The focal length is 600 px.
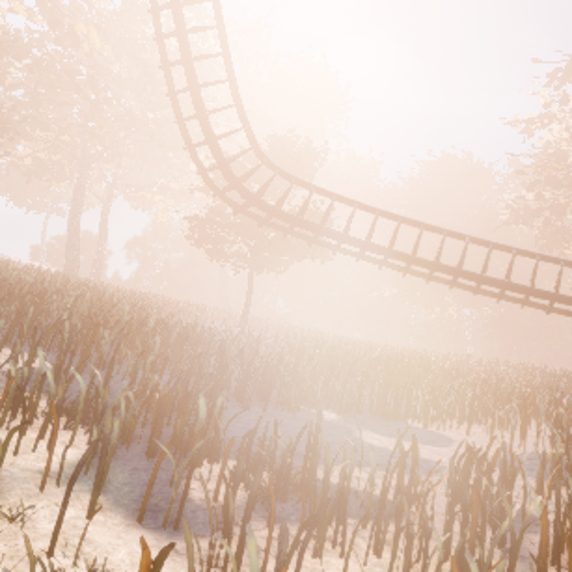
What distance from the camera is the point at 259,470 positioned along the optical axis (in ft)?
21.2

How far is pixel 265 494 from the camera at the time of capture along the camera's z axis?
858 centimetres

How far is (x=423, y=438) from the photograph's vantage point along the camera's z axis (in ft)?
48.9

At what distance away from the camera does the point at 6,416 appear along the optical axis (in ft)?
30.9

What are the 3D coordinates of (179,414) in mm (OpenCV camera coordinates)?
(-1557, 1874, 9859)

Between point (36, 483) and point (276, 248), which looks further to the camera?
point (276, 248)

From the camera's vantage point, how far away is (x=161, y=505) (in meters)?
7.99

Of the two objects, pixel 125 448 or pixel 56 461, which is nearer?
pixel 56 461

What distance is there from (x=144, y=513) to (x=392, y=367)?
18122 mm

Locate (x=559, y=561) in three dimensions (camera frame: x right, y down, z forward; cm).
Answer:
(346, 337, 768)

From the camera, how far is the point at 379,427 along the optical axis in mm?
15334

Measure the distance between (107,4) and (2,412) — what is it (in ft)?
157

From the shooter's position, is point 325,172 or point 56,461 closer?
point 56,461

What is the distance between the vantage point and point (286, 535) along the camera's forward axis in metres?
5.01

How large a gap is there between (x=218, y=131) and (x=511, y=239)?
4360 cm

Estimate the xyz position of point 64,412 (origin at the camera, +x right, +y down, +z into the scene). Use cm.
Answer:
(-356, 196, 1079)

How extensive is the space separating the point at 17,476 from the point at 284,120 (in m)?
52.7

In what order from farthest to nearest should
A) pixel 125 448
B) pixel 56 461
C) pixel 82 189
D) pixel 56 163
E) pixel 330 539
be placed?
pixel 56 163 → pixel 82 189 → pixel 125 448 → pixel 56 461 → pixel 330 539

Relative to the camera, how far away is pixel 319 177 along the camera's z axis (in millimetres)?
65195

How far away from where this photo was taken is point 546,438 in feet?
59.8

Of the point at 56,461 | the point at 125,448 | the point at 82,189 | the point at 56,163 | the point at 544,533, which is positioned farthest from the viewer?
the point at 56,163

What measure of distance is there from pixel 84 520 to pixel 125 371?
270 inches

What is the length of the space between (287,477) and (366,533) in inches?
52.4
